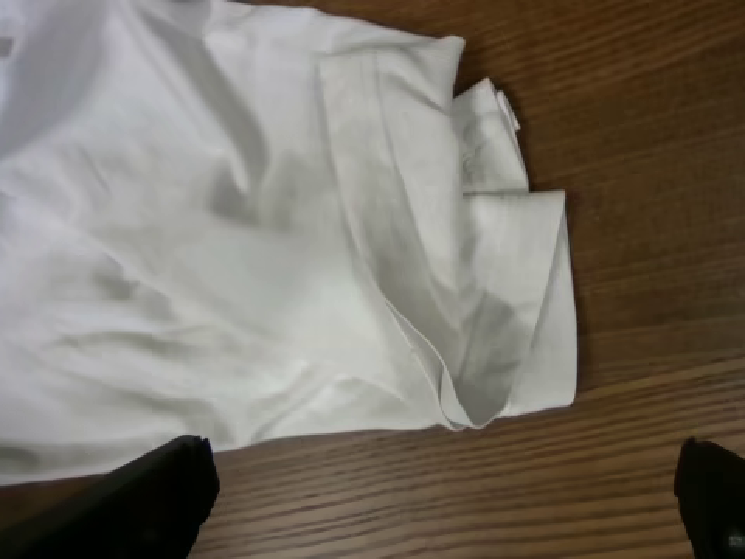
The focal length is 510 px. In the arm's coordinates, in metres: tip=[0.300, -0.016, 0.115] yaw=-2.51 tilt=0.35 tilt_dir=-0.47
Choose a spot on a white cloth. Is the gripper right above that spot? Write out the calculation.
White cloth: at (261, 264)
Going straight down, the gripper lands at: (494, 325)
Gap right in the picture ≈ -0.109 m
Gap up in the picture ≈ 0.023 m
Picture right, in the arm's axes = (cos(yaw), sin(yaw)) = (cos(-2.51), sin(-2.51)) = (-0.807, -0.590)
Picture up, in the arm's axes = (-sin(yaw), cos(yaw)) = (0.590, -0.807)
Move = gap right × picture right + gap up × picture up = -0.109 × (-0.807, -0.590) + 0.023 × (0.590, -0.807) = (0.102, 0.046) m
Goal = tip + move = (0.300, -0.016) + (0.102, 0.046) = (0.402, 0.030) m
Length of the move = √(0.102² + 0.046²) = 0.112 m
Lined up (within 0.02 m)? 0.112 ≥ 0.02, so no
